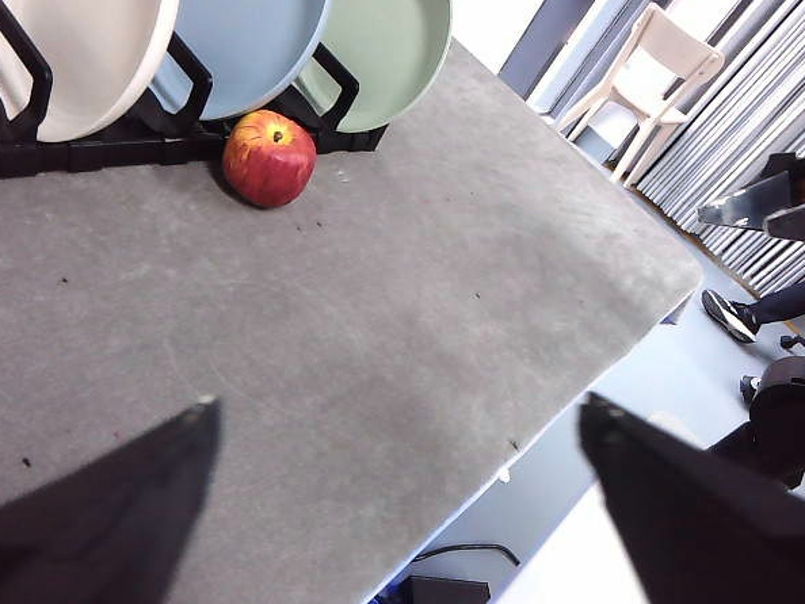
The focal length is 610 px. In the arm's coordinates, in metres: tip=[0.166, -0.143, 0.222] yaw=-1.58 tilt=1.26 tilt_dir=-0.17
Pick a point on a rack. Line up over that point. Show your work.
Rack: at (0, 146)
Spot straight below the gripper: below the image
Offset right in the image ≈ -0.195 m
Offset up in the image ≈ 0.278 m
Image right, in the arm's axes = (cos(yaw), sin(yaw)) = (cos(-1.58), sin(-1.58)) = (-0.009, -1.000)
Image up, in the arm's axes = (-sin(yaw), cos(yaw)) = (1.000, -0.009)
Move = offset right * image right + offset up * image up = -0.195 * (-0.009, -1.000) + 0.278 * (1.000, -0.009) = (0.280, 0.192) m
Target = tip + move = (0.166, -0.143) + (0.280, 0.192) = (0.446, 0.049) m
Length of the move = sqrt(0.280^2 + 0.192^2) = 0.340 m
Lined up to begin with (within 0.02 m)? 0.340 >= 0.02, so no
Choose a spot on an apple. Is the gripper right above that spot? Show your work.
Apple: at (271, 155)
Spot straight below the gripper: below the image
Offset right in the image ≈ -0.035 m
Offset up in the image ≈ 0.345 m
Image right, in the arm's axes = (cos(yaw), sin(yaw)) = (cos(-1.58), sin(-1.58)) = (-0.009, -1.000)
Image up, in the arm's axes = (-sin(yaw), cos(yaw)) = (1.000, -0.009)
Move = offset right * image right + offset up * image up = -0.035 * (-0.009, -1.000) + 0.345 * (1.000, -0.009) = (0.345, 0.032) m
Target = tip + move = (0.166, -0.143) + (0.345, 0.032) = (0.511, -0.111) m
Length of the move = sqrt(0.345^2 + 0.032^2) = 0.346 m
Lined up (within 0.02 m)? 0.346 >= 0.02, so no
